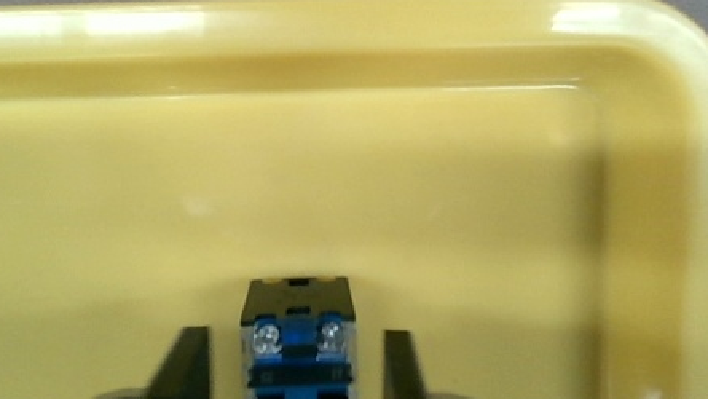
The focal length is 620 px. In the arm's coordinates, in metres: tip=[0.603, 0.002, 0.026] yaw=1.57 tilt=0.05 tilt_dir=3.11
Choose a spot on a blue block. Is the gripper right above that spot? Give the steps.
Blue block: pixel (295, 387)
Spot straight below the gripper: (299, 366)
Offset right in the picture ≈ -0.001 m
Offset up in the picture ≈ -0.002 m
Picture right, in the arm's axes = (cos(yaw), sin(yaw)) = (cos(1.57), sin(1.57)) = (0.001, 1.000)
Picture up, in the arm's axes = (-sin(yaw), cos(yaw)) = (-1.000, 0.001)
Move = offset right × picture right + offset up × picture up = -0.001 × (0.001, 1.000) + (-0.002) × (-1.000, 0.001) = (0.002, -0.001) m
Goal = tip + move = (0.603, 0.002) + (0.002, -0.001) = (0.605, 0.001) m
Length of the move = √(0.002² + (-0.001)²) = 0.002 m
Lined up (within 0.02 m)? 0.002 < 0.02, so yes
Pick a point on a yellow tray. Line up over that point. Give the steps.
Yellow tray: pixel (18, 235)
Spot straight below the gripper: (299, 366)
Offset right in the picture ≈ -0.086 m
Offset up in the picture ≈ 0.031 m
Picture right, in the arm's axes = (cos(yaw), sin(yaw)) = (cos(1.57), sin(1.57)) = (0.001, 1.000)
Picture up, in the arm's axes = (-sin(yaw), cos(yaw)) = (-1.000, 0.001)
Move = offset right × picture right + offset up × picture up = -0.086 × (0.001, 1.000) + 0.031 × (-1.000, 0.001) = (-0.031, -0.086) m
Goal = tip + move = (0.603, 0.002) + (-0.031, -0.086) = (0.572, -0.084) m
Length of the move = √((-0.031)² + (-0.086)²) = 0.091 m
Lined up before moving (within 0.02 m)? 0.091 ≥ 0.02, so no
